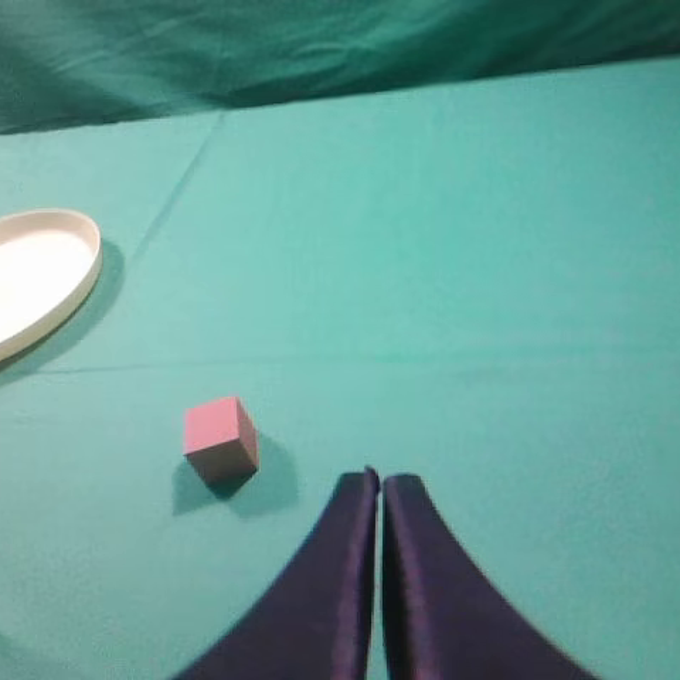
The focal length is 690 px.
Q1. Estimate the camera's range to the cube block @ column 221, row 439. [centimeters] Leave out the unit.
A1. 35.5

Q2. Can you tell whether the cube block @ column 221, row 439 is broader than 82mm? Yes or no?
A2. no

